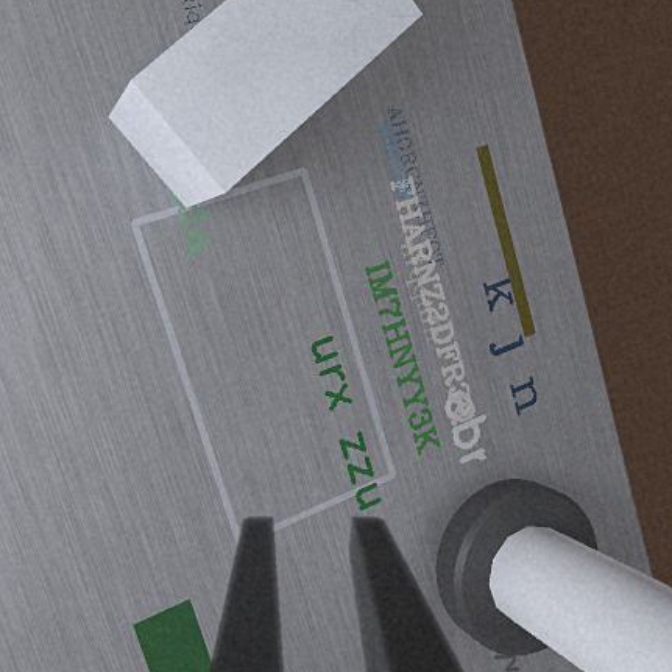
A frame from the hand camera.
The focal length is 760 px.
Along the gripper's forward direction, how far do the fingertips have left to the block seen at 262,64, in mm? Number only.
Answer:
221
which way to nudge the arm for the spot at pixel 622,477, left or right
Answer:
right
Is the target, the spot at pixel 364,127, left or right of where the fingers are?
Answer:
right
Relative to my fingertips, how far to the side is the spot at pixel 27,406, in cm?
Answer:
left 10.4
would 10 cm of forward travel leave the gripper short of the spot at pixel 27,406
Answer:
yes
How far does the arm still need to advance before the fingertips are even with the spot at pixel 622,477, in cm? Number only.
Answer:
26.6
